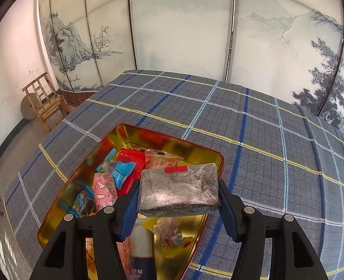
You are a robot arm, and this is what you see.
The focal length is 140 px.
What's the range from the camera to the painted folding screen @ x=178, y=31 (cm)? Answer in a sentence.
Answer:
The camera is separated from the painted folding screen @ x=178, y=31 by 51.0 cm.
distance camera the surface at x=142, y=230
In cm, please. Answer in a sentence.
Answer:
The distance between the lens and the surface at x=142, y=230 is 14.1 cm.
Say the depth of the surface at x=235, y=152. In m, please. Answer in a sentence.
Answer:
The camera is separated from the surface at x=235, y=152 by 0.240 m.
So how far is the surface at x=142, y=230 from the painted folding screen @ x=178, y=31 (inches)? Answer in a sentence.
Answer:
The surface at x=142, y=230 and the painted folding screen @ x=178, y=31 are 27.3 in apart.
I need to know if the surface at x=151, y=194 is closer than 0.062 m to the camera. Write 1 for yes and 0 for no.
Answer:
0
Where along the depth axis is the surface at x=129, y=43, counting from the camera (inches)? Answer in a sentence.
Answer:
The surface at x=129, y=43 is at a depth of 25.5 in.
